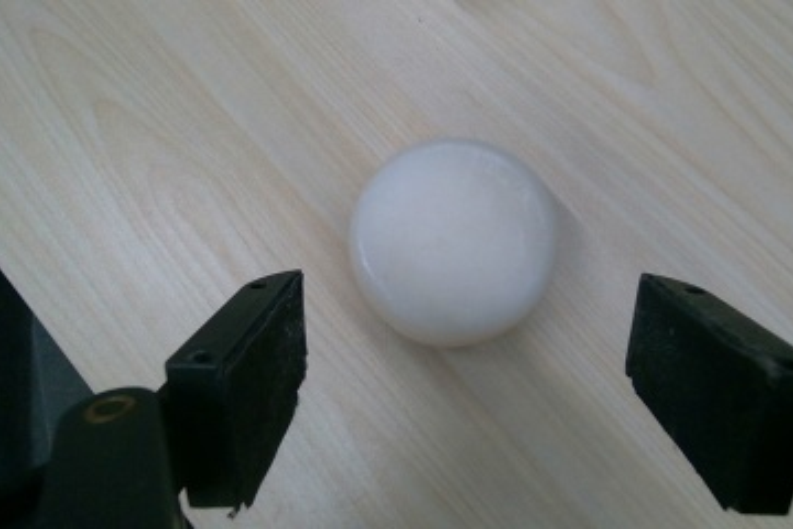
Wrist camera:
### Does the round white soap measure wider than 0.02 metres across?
yes

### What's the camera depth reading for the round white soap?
approximately 0.144 metres

